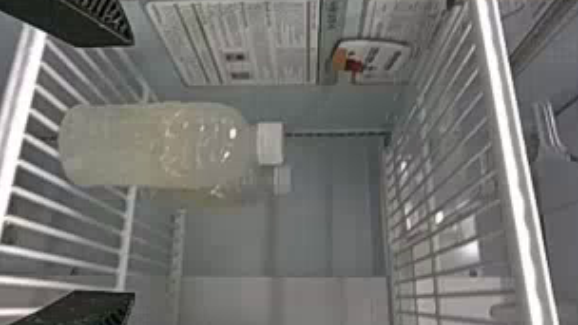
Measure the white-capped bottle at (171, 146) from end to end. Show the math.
Real size ≈ 15.4 cm
Edges: (59, 146), (282, 146)
Size in pixels = 282 - 59 = 223 px
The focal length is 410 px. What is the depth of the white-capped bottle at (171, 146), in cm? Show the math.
Depth = focal length × real size / size in pixels = 410 × 15.4 / 223 = 28.3 cm
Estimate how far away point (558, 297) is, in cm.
48.5
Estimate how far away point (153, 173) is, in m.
0.28
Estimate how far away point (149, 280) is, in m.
0.48
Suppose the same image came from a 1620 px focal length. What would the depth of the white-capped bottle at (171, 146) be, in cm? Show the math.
Depth = focal length × real size / size in pixels = 1620 × 15.4 / 223 = 111.9 cm
